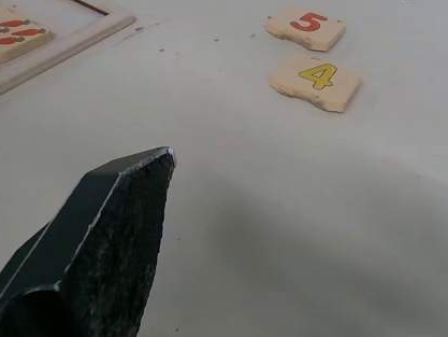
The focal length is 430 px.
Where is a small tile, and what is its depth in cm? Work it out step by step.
Location: (306, 78)
Edge pixels: (277, 69), (352, 94)
Size in pixels = sqrt((352 - 277)^2 + (94 - 69)^2) = 79 px
Actual size ≈ 3.6 cm
Depth = focal length * actual size / size in pixels = 430 * 3.6 / 79 = 19.6 cm
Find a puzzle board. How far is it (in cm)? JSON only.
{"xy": [80, 18], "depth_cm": 21.0}
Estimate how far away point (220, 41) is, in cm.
21.0
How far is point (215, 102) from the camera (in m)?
0.18
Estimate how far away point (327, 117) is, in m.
0.18
